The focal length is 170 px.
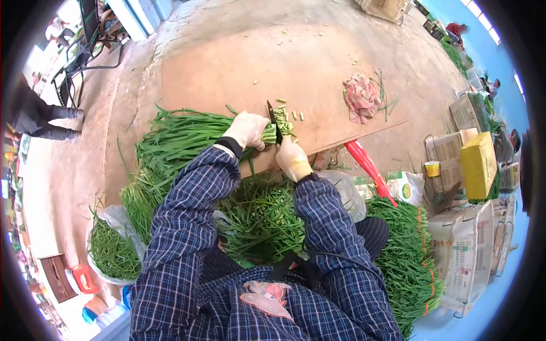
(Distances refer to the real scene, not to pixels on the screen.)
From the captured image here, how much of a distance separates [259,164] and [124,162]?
0.994 metres

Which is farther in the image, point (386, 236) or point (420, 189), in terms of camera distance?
point (420, 189)

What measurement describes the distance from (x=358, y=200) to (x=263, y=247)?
0.410 m

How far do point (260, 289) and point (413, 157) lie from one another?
1354 mm

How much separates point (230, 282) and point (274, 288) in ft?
0.614

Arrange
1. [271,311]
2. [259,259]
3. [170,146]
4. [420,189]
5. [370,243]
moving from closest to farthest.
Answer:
[271,311], [370,243], [170,146], [259,259], [420,189]

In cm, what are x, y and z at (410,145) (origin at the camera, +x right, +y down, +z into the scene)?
(106.5, -20.4, 96.9)

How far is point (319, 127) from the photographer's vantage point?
512 mm

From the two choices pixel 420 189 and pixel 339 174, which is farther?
pixel 420 189

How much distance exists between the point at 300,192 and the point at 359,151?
0.307 metres

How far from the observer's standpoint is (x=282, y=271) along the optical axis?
412 mm

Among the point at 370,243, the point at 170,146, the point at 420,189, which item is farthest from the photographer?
the point at 420,189

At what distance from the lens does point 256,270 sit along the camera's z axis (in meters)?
0.413

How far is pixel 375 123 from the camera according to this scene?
0.522 m

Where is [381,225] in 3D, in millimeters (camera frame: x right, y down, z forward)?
(318, 149, 399)

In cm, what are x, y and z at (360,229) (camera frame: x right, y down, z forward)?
(26.1, 16.2, 42.6)

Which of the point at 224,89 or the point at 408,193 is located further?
the point at 408,193

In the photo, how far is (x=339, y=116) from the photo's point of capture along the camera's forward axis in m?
0.523

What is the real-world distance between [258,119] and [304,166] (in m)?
0.175

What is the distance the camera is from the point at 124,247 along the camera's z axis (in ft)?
2.117

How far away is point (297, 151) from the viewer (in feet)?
1.371

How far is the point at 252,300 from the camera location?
20.3 centimetres

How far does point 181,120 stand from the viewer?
47.9 cm
